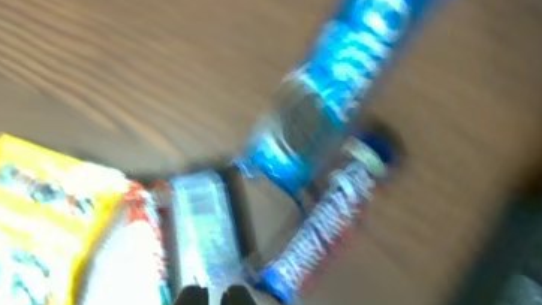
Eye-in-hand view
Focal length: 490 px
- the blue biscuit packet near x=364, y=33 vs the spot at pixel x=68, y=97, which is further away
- The spot at pixel x=68, y=97
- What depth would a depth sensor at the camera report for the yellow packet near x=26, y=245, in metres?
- 0.360 m
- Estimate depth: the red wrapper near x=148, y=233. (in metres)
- 0.360 m
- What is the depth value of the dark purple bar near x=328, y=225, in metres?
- 0.351 m
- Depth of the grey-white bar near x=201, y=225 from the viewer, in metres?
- 0.351 m
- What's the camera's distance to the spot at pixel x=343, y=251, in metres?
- 0.367 m
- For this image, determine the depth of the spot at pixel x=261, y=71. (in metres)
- 0.370 m
